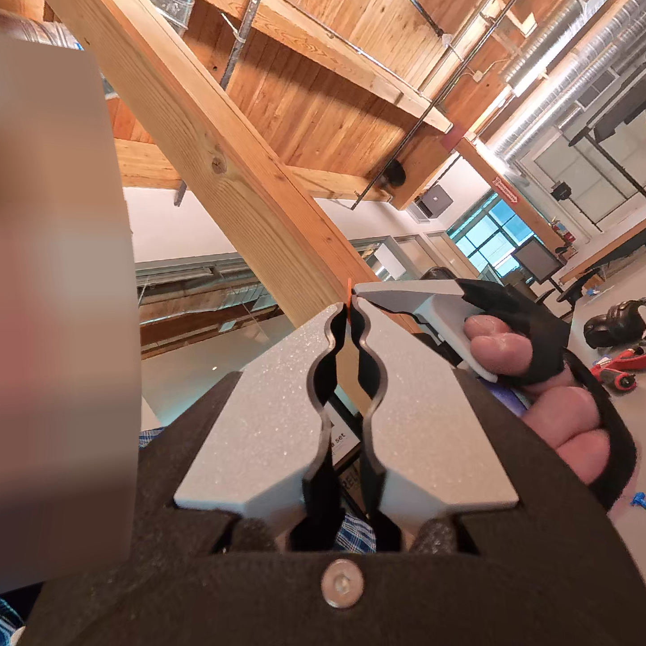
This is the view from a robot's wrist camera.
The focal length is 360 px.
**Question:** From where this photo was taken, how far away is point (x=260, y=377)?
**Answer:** Around 0.093 metres.

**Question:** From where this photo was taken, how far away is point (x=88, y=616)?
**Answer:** Around 0.050 metres.

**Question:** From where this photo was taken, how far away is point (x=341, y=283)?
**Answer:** Around 0.769 metres.

